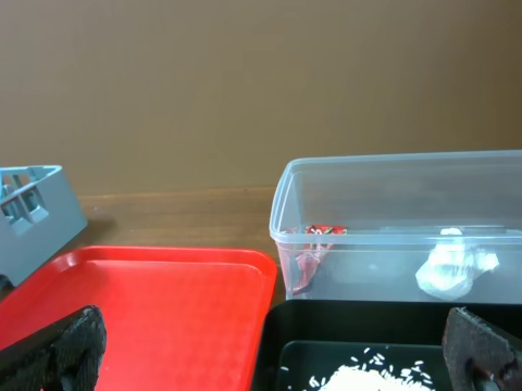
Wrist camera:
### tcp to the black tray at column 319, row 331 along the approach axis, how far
0.162 metres.

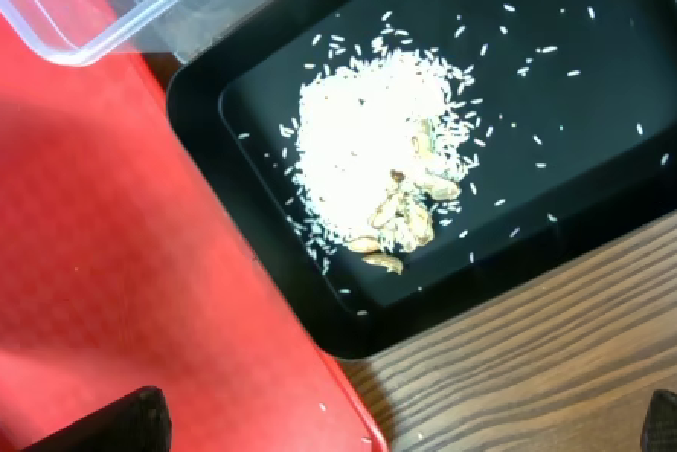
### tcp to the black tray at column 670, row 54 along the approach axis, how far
0.204 metres.

